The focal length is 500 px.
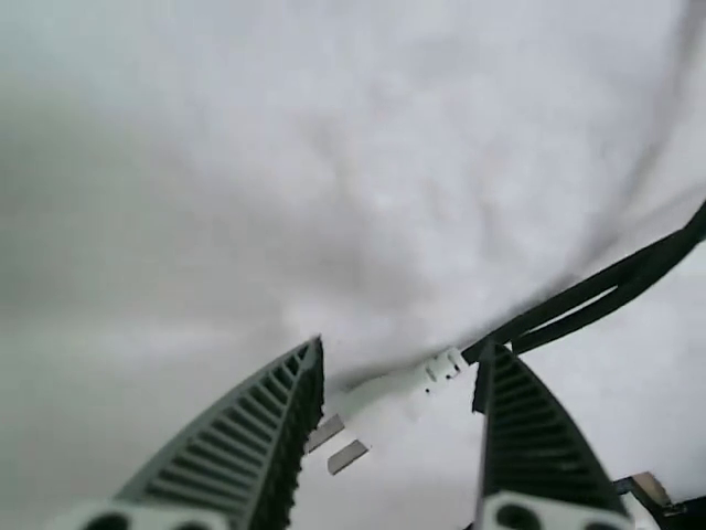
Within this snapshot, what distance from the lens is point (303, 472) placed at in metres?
0.181

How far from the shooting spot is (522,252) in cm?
13.4

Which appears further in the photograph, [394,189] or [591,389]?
[591,389]

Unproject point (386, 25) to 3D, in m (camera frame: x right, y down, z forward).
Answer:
(0.006, -0.045, 0.094)

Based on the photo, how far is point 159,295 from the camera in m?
0.123

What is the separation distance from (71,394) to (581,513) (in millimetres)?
129

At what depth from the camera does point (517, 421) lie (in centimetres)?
9.6

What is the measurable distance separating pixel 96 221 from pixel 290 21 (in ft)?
0.193

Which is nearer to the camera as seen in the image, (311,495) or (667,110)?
(667,110)

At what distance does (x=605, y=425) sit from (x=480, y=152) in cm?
14.1

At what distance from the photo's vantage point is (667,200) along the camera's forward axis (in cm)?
13.2

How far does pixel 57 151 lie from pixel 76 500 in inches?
5.14

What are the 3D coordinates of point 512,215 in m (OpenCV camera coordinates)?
(0.040, -0.013, 0.126)

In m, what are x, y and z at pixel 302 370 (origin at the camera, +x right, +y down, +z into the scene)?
(-0.011, 0.023, 0.113)

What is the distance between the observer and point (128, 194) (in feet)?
0.346

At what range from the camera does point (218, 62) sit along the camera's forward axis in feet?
0.304

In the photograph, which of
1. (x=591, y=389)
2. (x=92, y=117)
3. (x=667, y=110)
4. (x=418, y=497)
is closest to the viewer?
(x=92, y=117)

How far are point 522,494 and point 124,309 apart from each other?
0.098 m

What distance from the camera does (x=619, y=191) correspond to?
12.7 cm

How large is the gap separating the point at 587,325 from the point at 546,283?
0.021 metres

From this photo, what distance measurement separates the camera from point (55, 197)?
103mm

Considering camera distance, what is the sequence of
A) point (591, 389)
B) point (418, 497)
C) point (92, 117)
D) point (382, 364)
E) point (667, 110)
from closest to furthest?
point (92, 117)
point (667, 110)
point (382, 364)
point (591, 389)
point (418, 497)

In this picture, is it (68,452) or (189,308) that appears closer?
(189,308)
